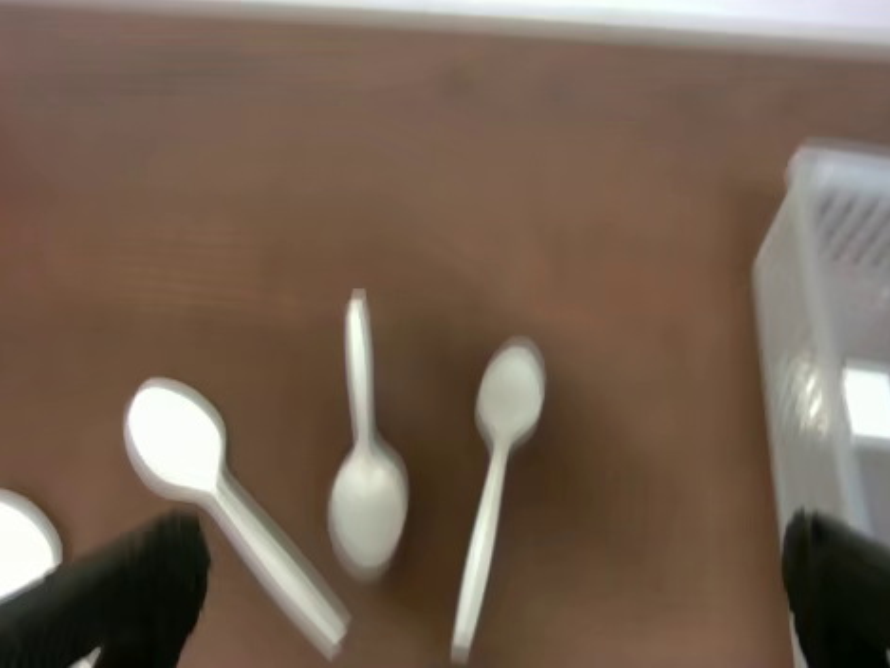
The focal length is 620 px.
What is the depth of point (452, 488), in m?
0.33
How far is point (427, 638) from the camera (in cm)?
29.0
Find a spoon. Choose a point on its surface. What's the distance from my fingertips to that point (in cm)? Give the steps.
Where the fingertips would meet: at (483, 545), depth ≈ 9.5 cm
Spoon: at (507, 403), depth ≈ 35.3 cm
Ahead = object depth − fingertip depth = 35.3 − 9.5 = 25.8 cm
Right of the fingertips ≈ 1.1 cm
Down from the fingertips ≈ 1.0 cm
Straight-line distance = √(ahead² + right² + down²) = √(25.8² + 1.1² + 1.0²) = 25.8 cm
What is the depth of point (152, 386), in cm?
35.3
